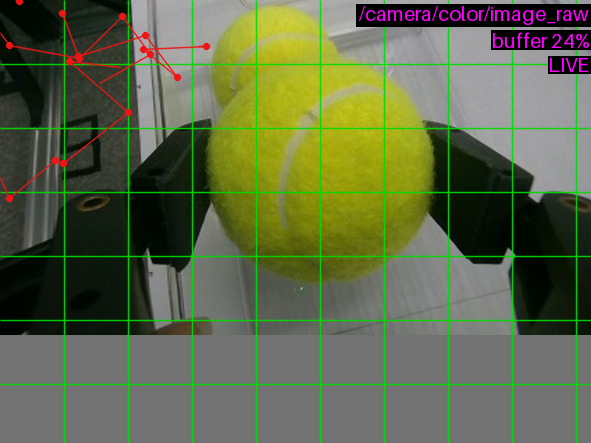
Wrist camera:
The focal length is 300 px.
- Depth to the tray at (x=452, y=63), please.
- About 19.9 centimeters.
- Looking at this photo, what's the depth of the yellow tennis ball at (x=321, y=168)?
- About 7.5 centimeters.
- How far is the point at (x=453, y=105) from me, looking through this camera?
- About 18.7 centimeters.
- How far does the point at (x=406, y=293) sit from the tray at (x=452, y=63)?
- About 14.8 centimeters.
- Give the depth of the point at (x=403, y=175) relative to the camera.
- About 8.1 centimeters.
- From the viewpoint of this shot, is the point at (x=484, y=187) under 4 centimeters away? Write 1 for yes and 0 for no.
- 0
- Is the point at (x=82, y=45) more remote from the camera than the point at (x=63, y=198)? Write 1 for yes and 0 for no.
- 1
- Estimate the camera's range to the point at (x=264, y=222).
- About 8.2 centimeters.
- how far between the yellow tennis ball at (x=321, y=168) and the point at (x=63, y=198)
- About 107.4 centimeters.
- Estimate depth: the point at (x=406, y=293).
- About 15.2 centimeters.
